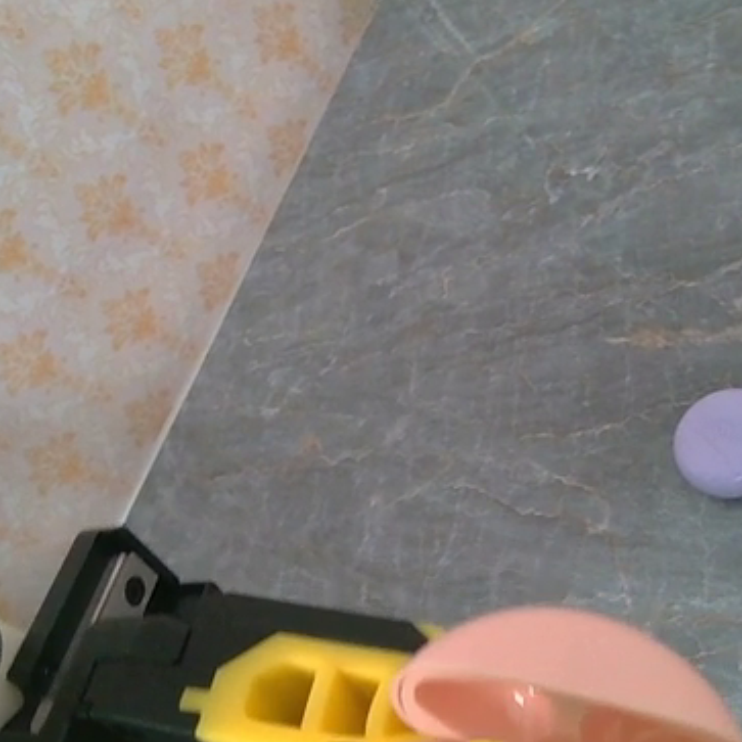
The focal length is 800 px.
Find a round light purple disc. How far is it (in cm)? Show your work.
Pixel: (734, 436)
Endpoints: (731, 389), (731, 497)
Apparent size = 497 − 389 = 108 px
True size ≈ 4.8 cm
Distance from the camera = focal length × true size / apparent size = 800 × 4.8 / 108 = 35.6 cm
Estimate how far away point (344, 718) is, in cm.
12.7
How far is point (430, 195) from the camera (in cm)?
55.3
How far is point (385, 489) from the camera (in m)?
0.490
